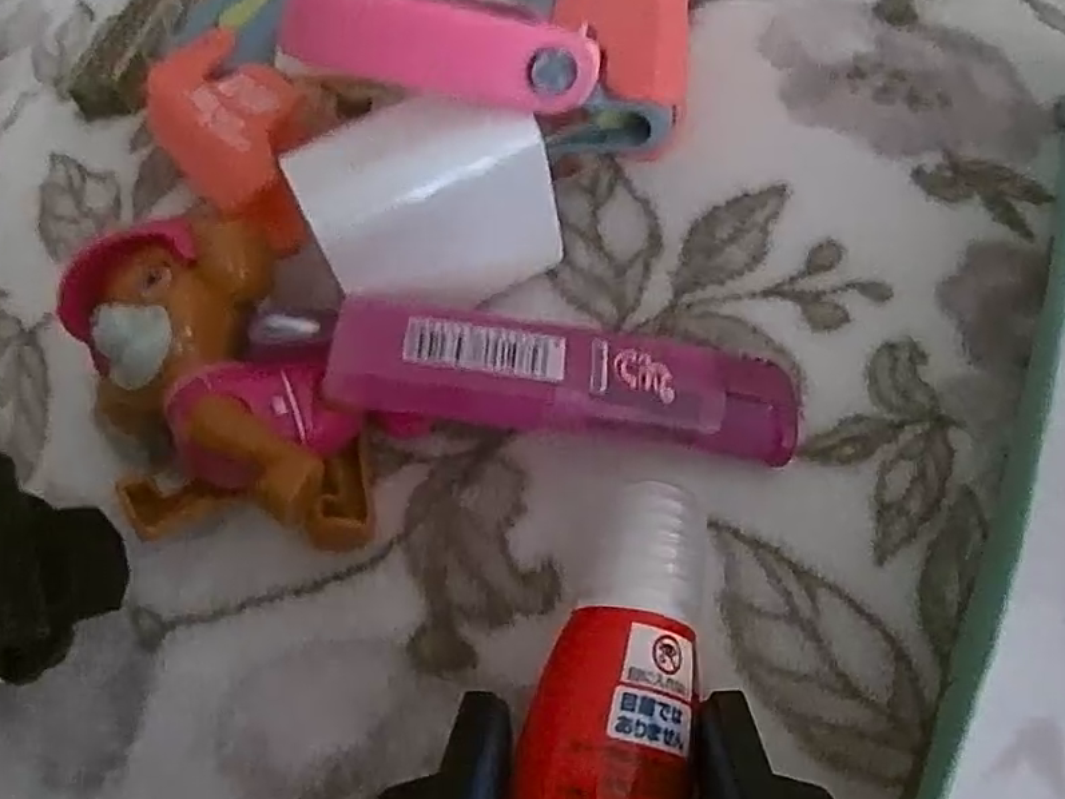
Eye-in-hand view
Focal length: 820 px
The side of the image the coral clip at (219, 120) must move toward to reach the magenta tube at (567, 385) is the right.
In the image, the magenta tube at (567, 385) is, relative to the pink-suited toy dog at (206, 388), on the right.
Left/right direction to push the small wooden block at (153, 20) to the magenta tube at (567, 385): right.
